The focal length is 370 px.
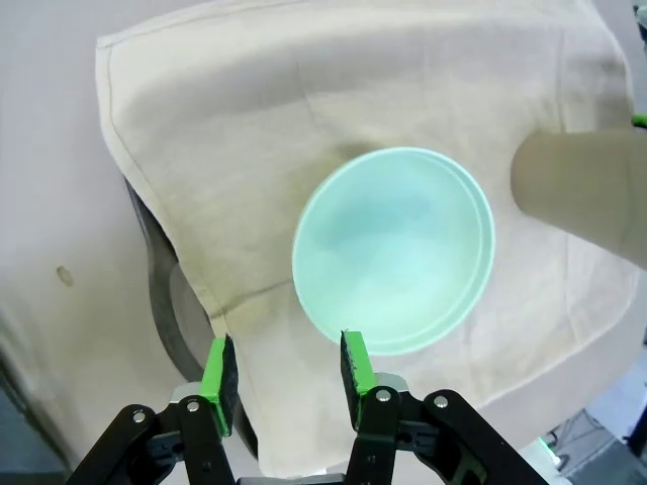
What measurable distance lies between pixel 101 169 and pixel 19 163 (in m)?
0.07

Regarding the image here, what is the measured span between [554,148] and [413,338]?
0.507 ft

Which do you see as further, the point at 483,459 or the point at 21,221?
the point at 21,221

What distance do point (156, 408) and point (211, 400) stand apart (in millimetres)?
184

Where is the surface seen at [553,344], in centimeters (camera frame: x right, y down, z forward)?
(21.6, 8.6, 27.8)

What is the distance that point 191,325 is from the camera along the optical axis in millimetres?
225

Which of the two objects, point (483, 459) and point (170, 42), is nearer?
point (483, 459)

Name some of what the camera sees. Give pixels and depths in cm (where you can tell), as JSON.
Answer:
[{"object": "mint green bowl", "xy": [393, 249]}, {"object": "beige mat", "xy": [303, 120], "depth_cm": 20.1}]

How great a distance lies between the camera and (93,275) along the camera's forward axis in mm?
214

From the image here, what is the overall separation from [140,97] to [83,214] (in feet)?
0.29

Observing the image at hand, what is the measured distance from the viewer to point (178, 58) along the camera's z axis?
17.6 centimetres

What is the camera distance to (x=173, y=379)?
24.5 centimetres

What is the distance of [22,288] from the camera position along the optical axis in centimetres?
20.6

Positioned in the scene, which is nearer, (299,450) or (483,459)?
(483,459)

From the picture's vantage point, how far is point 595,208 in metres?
0.16

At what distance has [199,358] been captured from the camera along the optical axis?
22.0 centimetres

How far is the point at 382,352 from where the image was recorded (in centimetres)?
19.6

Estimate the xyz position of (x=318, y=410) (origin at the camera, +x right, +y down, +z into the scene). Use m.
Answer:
(0.002, 0.119, 0.254)
